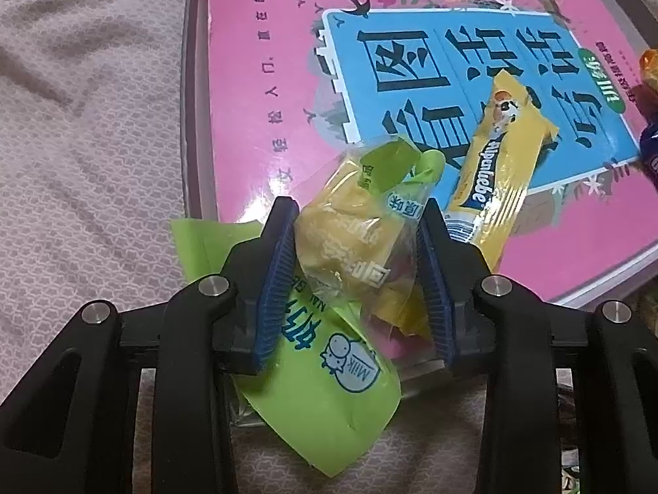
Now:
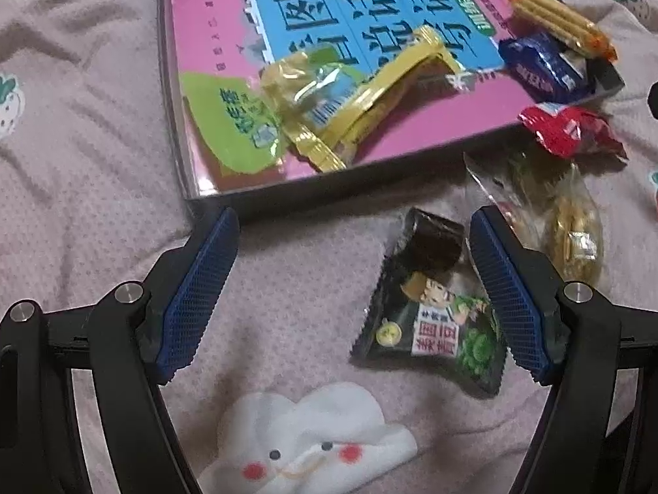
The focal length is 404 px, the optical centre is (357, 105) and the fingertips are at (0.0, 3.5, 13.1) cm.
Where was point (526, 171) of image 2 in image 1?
out of view
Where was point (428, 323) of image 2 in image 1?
out of view
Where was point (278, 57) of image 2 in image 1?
[367, 137]
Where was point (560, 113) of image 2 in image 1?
out of view
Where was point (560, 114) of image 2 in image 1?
out of view
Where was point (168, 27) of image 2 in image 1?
[199, 66]
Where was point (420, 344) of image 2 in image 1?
out of view
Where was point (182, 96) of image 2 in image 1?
[214, 190]
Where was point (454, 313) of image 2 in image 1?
out of view
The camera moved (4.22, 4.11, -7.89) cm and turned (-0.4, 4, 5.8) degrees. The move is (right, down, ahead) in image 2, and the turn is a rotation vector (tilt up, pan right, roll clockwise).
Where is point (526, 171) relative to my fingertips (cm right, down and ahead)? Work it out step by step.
Match in image 1: out of view, so can't triangulate
Depth by eye ≈ 21.3 cm
Right of the camera ≈ 9.6 cm
Down from the camera ≈ 3.7 cm
Offset = (right, down, depth) - fingertips = (9.6, 3.7, 21.3) - (0.0, 3.5, 13.1) = (9.6, 0.2, 8.2) cm
Would the fingertips close on that exact spot? no
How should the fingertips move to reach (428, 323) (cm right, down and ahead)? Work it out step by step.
Match in image 1: out of view, so can't triangulate
Depth by eye ≈ 15.5 cm
Right of the camera ≈ 3.0 cm
Down from the camera ≈ 9.4 cm
Offset = (right, down, depth) - fingertips = (3.0, 9.4, 15.5) - (0.0, 3.5, 13.1) = (3.0, 5.9, 2.4) cm
Would the fingertips close on that exact spot? no
